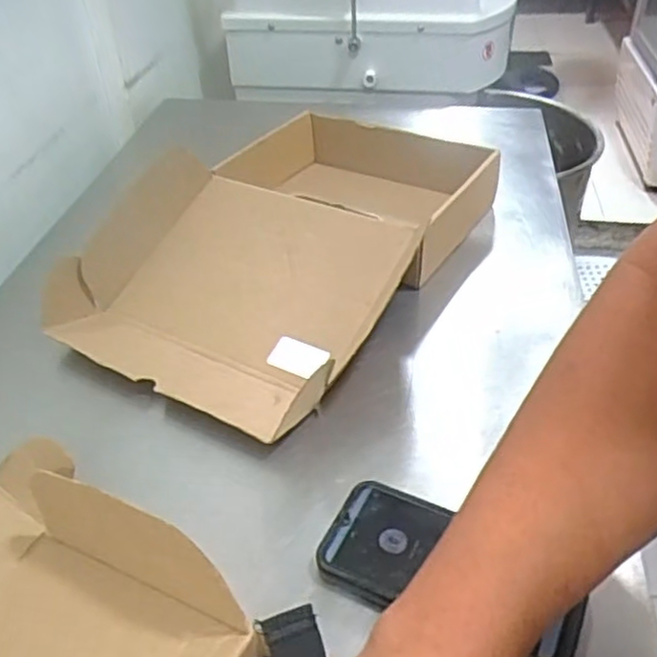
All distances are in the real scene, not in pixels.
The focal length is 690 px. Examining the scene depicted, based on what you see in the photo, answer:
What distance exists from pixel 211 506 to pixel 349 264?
270mm

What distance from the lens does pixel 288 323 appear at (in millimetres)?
631

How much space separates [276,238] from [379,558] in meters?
0.35

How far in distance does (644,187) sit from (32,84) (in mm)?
1926

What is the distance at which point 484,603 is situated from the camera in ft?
0.96

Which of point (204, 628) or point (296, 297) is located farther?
point (296, 297)

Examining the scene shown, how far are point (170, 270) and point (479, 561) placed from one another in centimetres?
48.9

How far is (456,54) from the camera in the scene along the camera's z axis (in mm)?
1180

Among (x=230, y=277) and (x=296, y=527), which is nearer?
(x=296, y=527)

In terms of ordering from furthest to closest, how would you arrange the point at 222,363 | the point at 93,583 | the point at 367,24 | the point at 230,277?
1. the point at 367,24
2. the point at 230,277
3. the point at 222,363
4. the point at 93,583

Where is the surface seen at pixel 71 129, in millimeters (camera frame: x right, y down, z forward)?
(-347, -269, 930)

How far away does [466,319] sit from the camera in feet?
2.14

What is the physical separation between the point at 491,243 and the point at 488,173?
0.08 metres

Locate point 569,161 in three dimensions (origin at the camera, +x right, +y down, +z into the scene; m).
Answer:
(0.543, -0.376, 1.553)

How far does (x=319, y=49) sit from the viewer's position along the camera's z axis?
1198 mm

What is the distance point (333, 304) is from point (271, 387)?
4.00 inches

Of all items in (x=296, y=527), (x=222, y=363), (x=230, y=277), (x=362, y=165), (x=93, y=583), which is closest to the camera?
(x=93, y=583)

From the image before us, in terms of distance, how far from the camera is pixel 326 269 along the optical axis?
2.181ft

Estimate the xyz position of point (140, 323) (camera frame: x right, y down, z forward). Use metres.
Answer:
(-0.182, -0.005, 0.668)

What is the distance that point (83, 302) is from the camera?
67.7 cm

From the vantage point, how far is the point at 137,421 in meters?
0.58

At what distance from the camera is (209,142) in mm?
1117

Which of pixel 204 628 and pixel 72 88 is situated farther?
pixel 72 88
